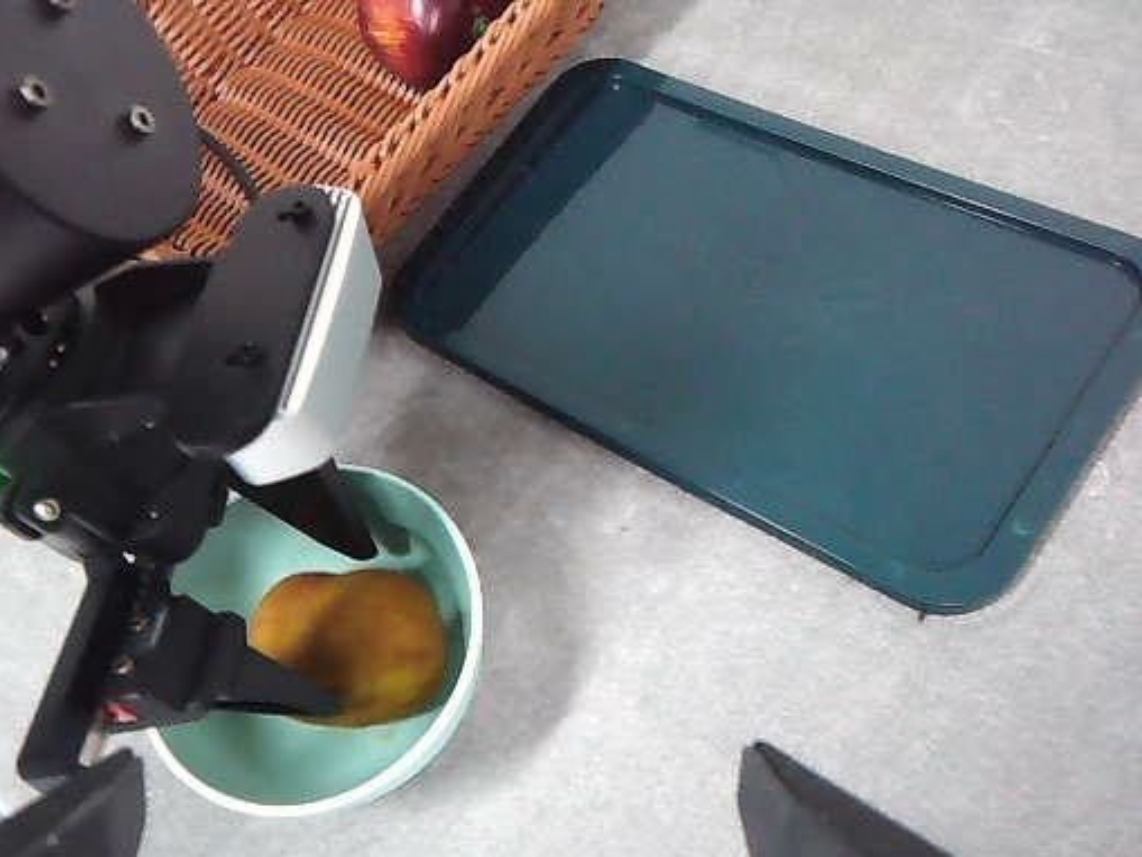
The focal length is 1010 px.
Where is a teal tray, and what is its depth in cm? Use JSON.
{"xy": [784, 317], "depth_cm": 39.2}
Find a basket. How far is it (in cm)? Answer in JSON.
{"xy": [337, 102], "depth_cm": 49.0}
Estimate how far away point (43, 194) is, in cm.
16.4
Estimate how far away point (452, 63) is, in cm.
44.2
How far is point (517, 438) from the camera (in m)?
0.404
